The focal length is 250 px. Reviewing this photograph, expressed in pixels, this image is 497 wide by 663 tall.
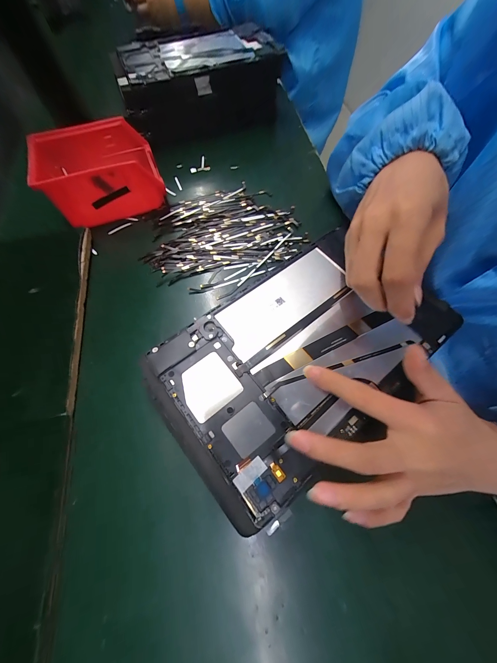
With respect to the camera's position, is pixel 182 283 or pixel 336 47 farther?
pixel 336 47

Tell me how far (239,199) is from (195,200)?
6.4 cm

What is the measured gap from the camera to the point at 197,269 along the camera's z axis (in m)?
0.307

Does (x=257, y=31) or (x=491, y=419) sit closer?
(x=491, y=419)

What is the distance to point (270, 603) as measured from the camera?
0.180 m

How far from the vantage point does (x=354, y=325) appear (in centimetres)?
21.9

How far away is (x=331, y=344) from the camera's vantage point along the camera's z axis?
0.692 feet

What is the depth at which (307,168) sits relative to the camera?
15.37 inches

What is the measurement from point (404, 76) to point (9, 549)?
1.891 ft

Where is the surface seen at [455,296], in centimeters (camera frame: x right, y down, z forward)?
(21.9, -3.7, 26.3)

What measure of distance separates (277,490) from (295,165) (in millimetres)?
456

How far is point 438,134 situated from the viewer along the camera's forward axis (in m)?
0.185

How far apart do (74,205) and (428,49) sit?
0.422 metres

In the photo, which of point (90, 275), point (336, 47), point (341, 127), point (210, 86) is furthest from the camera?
point (341, 127)

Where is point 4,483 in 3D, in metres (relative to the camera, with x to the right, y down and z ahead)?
(-0.220, 0.137, 0.223)

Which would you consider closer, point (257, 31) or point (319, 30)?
point (257, 31)

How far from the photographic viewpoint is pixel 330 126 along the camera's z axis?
75.2 centimetres

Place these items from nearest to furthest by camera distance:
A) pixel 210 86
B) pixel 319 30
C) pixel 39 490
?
pixel 39 490, pixel 210 86, pixel 319 30

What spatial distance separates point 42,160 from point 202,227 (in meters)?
0.232

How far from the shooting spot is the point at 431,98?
183 mm

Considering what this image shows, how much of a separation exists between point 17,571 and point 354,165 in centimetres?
43.7

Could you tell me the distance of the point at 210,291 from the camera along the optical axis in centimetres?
29.6

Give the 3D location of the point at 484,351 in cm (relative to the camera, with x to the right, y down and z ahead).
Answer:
(28.1, 2.4, 29.5)
